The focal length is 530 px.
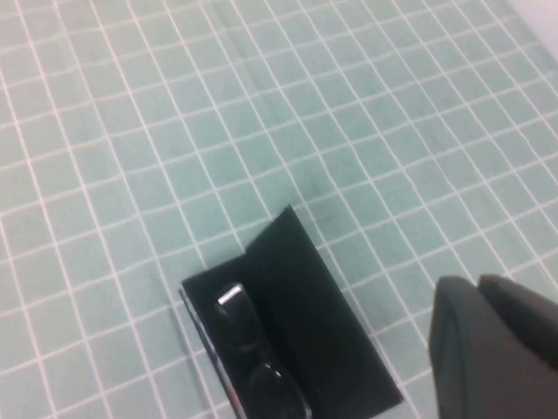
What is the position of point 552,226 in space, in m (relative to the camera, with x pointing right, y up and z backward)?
(0.304, -0.006, -0.590)

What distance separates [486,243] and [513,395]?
540mm

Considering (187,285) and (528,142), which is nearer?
(187,285)

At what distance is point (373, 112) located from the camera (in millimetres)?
632

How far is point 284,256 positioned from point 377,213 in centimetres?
16.4

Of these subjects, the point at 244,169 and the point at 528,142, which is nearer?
the point at 244,169

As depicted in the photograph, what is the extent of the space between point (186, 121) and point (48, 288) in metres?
0.22

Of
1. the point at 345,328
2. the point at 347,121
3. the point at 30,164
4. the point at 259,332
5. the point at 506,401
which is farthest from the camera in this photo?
the point at 347,121

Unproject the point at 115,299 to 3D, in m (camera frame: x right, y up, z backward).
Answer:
(-0.144, -0.071, -0.475)

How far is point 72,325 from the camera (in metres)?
0.46

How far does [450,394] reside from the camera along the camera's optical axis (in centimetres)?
6.8

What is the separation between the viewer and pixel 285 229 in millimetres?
439

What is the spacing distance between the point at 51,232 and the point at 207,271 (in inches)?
5.96

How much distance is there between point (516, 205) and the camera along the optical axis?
596 mm

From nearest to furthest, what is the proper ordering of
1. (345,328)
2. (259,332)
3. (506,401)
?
1. (506,401)
2. (345,328)
3. (259,332)

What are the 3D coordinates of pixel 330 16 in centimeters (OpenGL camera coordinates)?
(7.0, 26.8, -69.6)

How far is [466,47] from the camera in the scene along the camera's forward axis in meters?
0.71

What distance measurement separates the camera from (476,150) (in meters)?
0.63

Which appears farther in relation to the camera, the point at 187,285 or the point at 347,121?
the point at 347,121

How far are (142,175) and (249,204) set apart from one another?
112mm

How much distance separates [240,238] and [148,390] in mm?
162

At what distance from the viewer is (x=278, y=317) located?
0.45 m

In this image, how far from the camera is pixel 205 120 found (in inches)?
22.93
